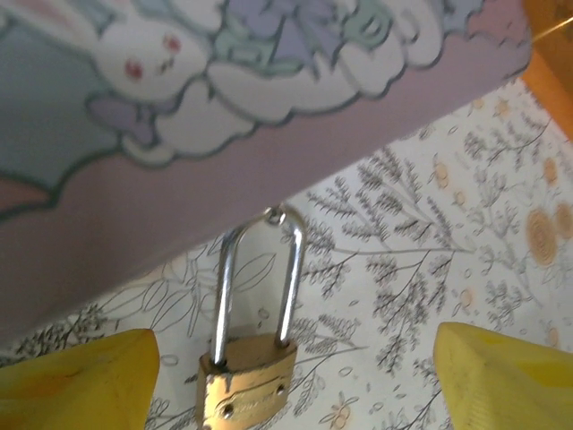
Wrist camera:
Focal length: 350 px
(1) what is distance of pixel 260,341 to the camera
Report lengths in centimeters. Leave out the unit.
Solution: 10.8
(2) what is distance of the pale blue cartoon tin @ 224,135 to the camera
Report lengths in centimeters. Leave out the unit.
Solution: 4.7
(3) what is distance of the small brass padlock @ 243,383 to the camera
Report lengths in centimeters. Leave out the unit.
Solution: 9.8
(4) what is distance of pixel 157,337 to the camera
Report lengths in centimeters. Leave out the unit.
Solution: 10.8
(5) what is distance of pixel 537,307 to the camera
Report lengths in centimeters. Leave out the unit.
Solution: 22.2
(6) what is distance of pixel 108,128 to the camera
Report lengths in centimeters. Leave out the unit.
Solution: 4.0
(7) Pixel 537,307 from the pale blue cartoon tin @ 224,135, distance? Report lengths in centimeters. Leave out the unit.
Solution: 25.3
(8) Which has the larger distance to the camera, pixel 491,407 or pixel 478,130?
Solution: pixel 478,130
